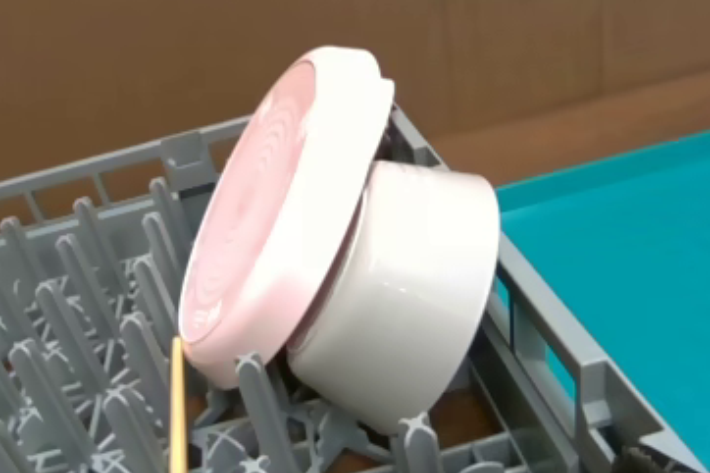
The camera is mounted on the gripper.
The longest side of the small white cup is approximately 0.10 metres.
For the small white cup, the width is 0.05 metres.
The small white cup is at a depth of 0.23 metres.
